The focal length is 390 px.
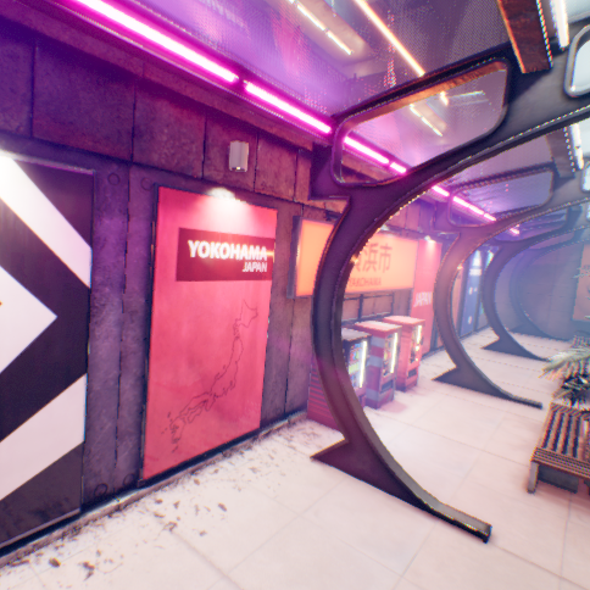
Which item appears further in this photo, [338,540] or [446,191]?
[446,191]

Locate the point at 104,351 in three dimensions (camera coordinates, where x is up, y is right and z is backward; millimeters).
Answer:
(-757, -2563, -5065)

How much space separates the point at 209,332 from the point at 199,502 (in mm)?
2543

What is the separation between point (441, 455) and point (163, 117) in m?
7.97

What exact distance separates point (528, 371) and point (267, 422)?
12.0 meters

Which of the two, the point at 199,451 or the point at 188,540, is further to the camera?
the point at 199,451

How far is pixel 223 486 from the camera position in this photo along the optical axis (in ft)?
20.5

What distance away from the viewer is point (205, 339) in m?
6.32

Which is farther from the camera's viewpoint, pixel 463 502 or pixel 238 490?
pixel 463 502

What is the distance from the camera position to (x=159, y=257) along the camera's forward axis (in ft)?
17.7

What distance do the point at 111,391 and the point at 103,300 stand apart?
130cm

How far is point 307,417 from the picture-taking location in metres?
9.17

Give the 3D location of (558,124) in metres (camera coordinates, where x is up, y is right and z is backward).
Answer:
(2.14, 3.29, -5.10)

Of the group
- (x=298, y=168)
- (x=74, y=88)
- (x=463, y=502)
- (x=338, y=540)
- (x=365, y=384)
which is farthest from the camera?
(x=365, y=384)

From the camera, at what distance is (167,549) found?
4.87 m

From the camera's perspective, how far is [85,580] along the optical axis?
4.28 metres

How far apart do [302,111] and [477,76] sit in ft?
8.33

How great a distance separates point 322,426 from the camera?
349 inches

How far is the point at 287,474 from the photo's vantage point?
6.82m

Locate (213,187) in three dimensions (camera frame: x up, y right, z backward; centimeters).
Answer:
(175, -133, -621)

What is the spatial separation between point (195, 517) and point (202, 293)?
127 inches

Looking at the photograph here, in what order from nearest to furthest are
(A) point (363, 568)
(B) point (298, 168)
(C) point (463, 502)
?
1. (A) point (363, 568)
2. (C) point (463, 502)
3. (B) point (298, 168)

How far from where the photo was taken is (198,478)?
21.0ft
